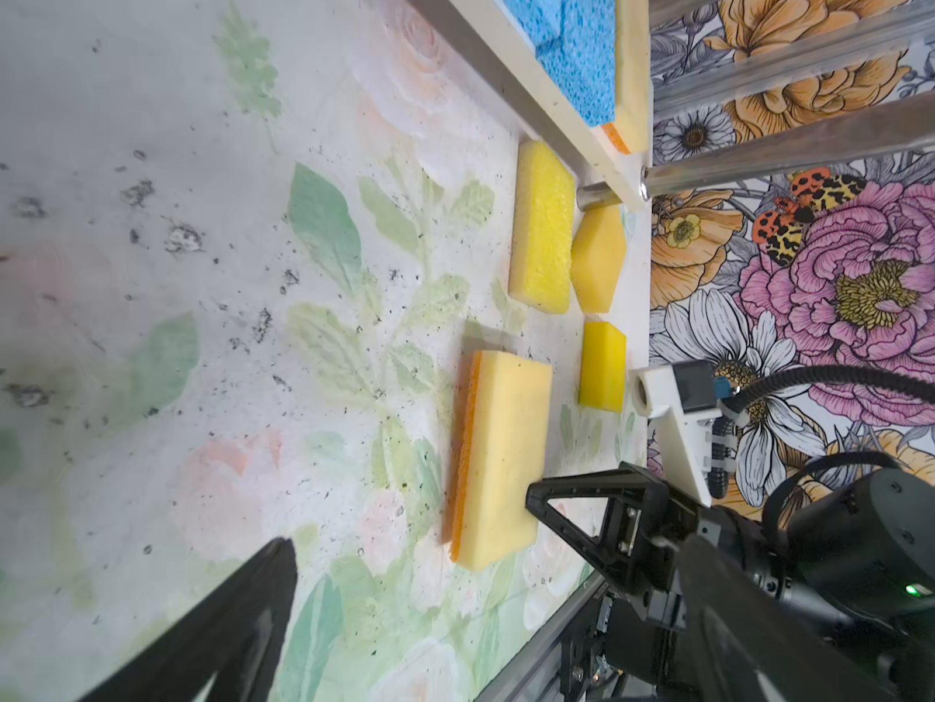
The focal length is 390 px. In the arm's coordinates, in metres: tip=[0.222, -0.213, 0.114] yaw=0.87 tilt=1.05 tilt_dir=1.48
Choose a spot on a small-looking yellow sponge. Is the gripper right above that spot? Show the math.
Small-looking yellow sponge: at (606, 344)
Spot straight below the gripper: (263, 488)
Error right in the image ≈ 0.337 m
Error up in the image ≈ 0.062 m
Image right, in the arm's axes = (cos(yaw), sin(yaw)) = (cos(0.87), sin(0.87)) = (0.645, 0.764)
Image up, in the arm's axes = (-sin(yaw), cos(yaw)) = (-0.764, 0.645)
Move = error right × image right + error up × image up = 0.337 × (0.645, 0.764) + 0.062 × (-0.764, 0.645) = (0.170, 0.297) m
Goal = tip + move = (0.222, -0.213) + (0.170, 0.297) = (0.392, 0.084) m
Distance to move = √(0.170² + 0.297²) = 0.342 m
Lined up (within 0.02 m)? 0.342 ≥ 0.02, so no
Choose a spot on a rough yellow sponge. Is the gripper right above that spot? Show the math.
Rough yellow sponge: at (540, 237)
Spot straight below the gripper: (263, 488)
Error right in the image ≈ 0.191 m
Error up in the image ≈ 0.135 m
Image right, in the arm's axes = (cos(yaw), sin(yaw)) = (cos(0.87), sin(0.87)) = (0.645, 0.764)
Image up, in the arm's axes = (-sin(yaw), cos(yaw)) = (-0.764, 0.645)
Move = error right × image right + error up × image up = 0.191 × (0.645, 0.764) + 0.135 × (-0.764, 0.645) = (0.020, 0.233) m
Goal = tip + move = (0.222, -0.213) + (0.020, 0.233) = (0.242, 0.020) m
Distance to move = √(0.020² + 0.233²) = 0.234 m
Lined up (within 0.02 m)? 0.234 ≥ 0.02, so no
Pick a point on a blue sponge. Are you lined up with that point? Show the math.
Blue sponge: at (575, 57)
Spot straight below the gripper: (263, 488)
Error right in the image ≈ 0.104 m
Error up in the image ≈ 0.190 m
Image right, in the arm's axes = (cos(yaw), sin(yaw)) = (cos(0.87), sin(0.87)) = (0.645, 0.764)
Image up, in the arm's axes = (-sin(yaw), cos(yaw)) = (-0.764, 0.645)
Move = error right × image right + error up × image up = 0.104 × (0.645, 0.764) + 0.190 × (-0.764, 0.645) = (-0.078, 0.202) m
Goal = tip + move = (0.222, -0.213) + (-0.078, 0.202) = (0.144, -0.011) m
Distance to move = √((-0.078)² + 0.202²) = 0.217 m
Lined up (within 0.02 m)? 0.217 ≥ 0.02, so no
